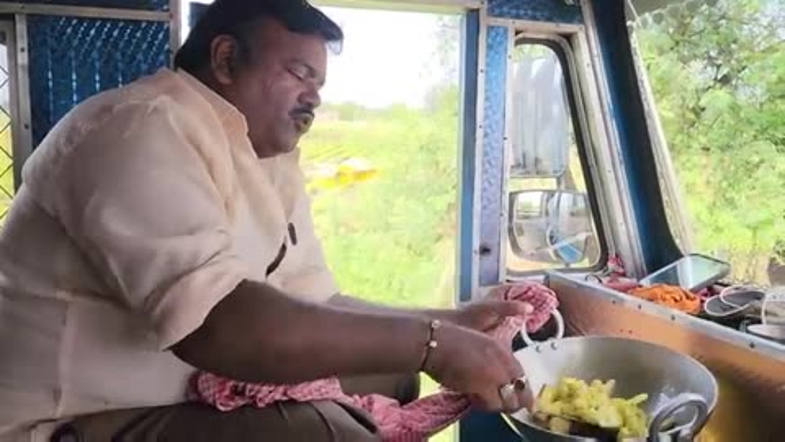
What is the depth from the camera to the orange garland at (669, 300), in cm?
218.9
